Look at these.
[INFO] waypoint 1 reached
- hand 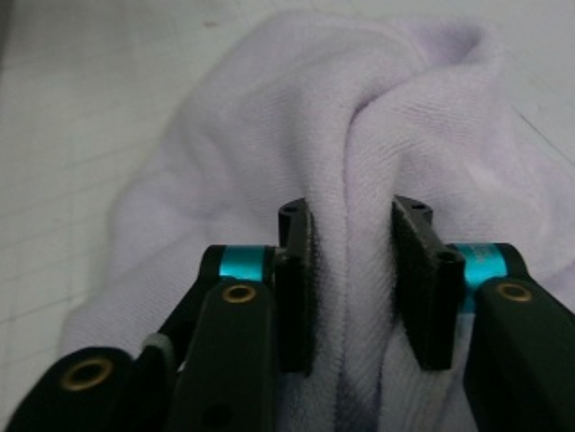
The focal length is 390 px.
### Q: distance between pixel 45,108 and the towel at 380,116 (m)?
0.215 metres

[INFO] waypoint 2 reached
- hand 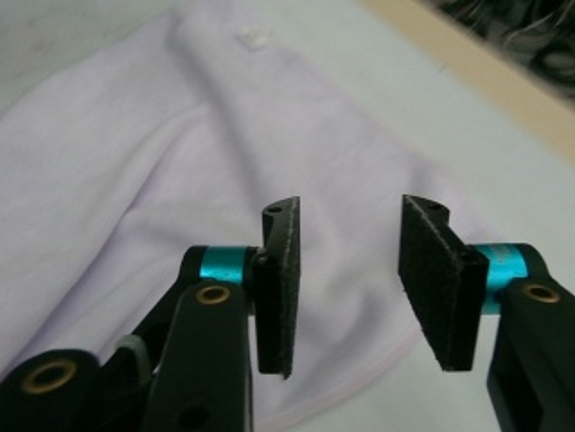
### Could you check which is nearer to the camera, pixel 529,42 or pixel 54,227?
pixel 54,227

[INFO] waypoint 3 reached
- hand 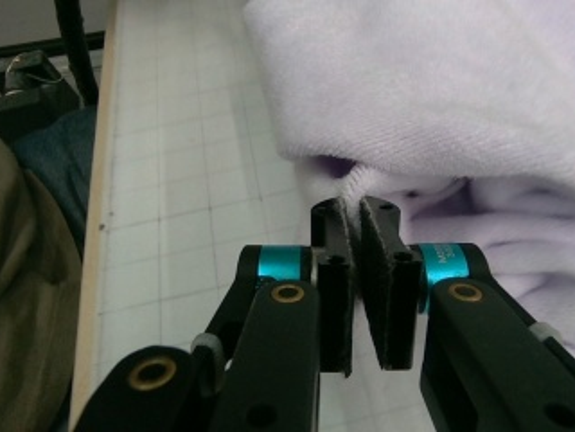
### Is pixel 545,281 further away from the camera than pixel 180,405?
yes

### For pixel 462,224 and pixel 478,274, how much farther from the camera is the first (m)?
0.062 metres

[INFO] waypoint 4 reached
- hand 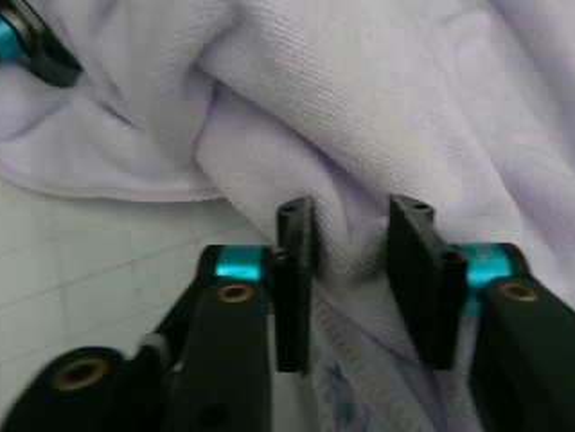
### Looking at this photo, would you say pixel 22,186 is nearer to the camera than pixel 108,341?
no

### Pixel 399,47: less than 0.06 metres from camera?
no

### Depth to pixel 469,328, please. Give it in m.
0.077 metres

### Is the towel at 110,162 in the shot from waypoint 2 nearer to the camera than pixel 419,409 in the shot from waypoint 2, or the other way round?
pixel 419,409 in the shot from waypoint 2

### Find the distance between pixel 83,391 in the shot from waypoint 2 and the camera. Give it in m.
0.053 metres

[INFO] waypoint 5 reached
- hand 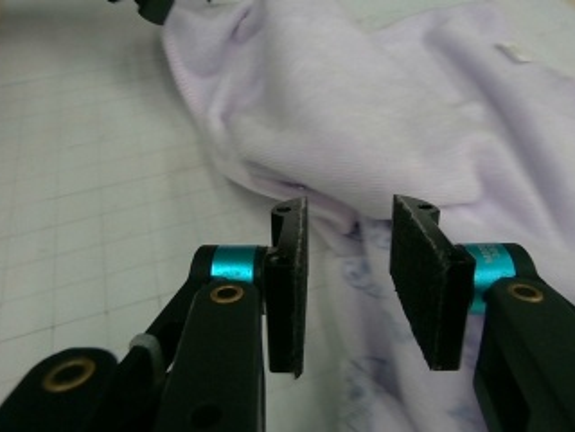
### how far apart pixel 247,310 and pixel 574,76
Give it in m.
0.347 metres

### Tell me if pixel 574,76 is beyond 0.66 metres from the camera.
no

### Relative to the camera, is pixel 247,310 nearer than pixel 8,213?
yes

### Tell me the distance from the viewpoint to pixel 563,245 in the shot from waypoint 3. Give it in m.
0.127 metres

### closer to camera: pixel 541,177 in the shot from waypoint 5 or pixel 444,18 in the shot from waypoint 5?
pixel 541,177 in the shot from waypoint 5

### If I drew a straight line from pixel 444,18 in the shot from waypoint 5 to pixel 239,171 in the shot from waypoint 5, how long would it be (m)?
0.263 metres

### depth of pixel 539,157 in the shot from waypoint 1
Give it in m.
0.161 metres

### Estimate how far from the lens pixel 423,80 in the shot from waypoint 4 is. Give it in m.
0.116 metres

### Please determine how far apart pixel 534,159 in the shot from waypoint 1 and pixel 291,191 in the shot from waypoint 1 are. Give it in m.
0.111 metres

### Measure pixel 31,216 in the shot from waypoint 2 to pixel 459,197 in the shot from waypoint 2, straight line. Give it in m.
0.270 metres

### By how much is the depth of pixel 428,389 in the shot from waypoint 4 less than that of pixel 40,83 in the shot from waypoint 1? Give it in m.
0.169 metres

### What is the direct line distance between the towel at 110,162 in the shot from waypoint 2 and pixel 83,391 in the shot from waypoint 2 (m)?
0.246 metres

